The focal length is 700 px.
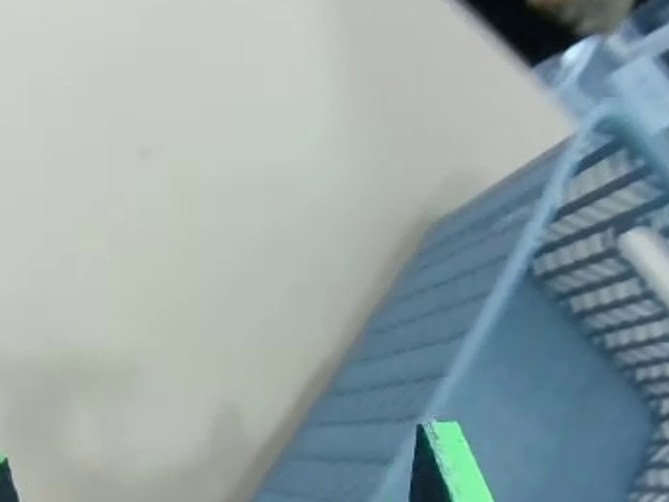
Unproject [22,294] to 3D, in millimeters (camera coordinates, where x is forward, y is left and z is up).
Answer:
(280, 132, -18)

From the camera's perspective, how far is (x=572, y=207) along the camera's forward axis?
330mm

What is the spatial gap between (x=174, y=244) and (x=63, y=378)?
7.8 centimetres

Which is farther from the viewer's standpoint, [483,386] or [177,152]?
[483,386]

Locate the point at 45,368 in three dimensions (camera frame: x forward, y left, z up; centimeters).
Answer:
(27.8, 12.1, -4.9)

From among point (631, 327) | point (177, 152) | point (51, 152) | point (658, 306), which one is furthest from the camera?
point (631, 327)

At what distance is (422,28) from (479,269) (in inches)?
7.62

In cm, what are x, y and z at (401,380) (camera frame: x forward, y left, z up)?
(25.1, -2.5, -4.6)

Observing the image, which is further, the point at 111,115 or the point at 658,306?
the point at 658,306

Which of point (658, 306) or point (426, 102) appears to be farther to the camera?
point (426, 102)

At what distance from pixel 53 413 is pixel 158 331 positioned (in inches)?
2.29

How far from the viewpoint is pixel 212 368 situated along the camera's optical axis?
0.308 metres

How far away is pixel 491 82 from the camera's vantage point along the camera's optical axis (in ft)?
1.349

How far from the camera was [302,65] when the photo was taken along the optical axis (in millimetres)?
360

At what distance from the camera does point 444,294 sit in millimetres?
276

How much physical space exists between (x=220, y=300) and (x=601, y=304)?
0.681 ft

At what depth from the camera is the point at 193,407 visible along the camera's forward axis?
30.1cm

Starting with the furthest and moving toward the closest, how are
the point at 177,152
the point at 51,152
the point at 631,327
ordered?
the point at 631,327, the point at 177,152, the point at 51,152

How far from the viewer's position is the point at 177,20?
0.337m

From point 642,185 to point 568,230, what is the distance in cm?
5.6

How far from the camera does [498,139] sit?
0.403m

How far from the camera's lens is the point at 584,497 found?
1.251 ft

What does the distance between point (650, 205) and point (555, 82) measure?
1465 millimetres
